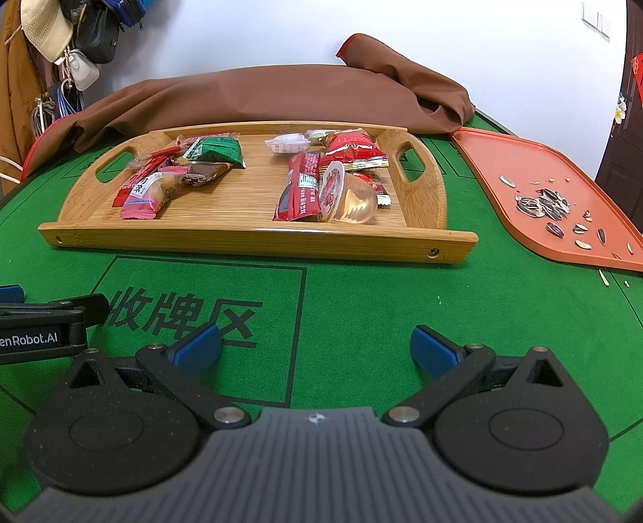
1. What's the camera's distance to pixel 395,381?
139 millimetres.
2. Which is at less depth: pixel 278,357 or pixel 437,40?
Pixel 278,357.
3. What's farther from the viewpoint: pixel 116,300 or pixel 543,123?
Pixel 543,123.
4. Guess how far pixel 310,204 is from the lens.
213 millimetres.
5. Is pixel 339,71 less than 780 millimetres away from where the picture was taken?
Yes.
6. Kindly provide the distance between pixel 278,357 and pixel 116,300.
124 millimetres.
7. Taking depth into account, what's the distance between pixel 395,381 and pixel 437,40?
1004 millimetres.
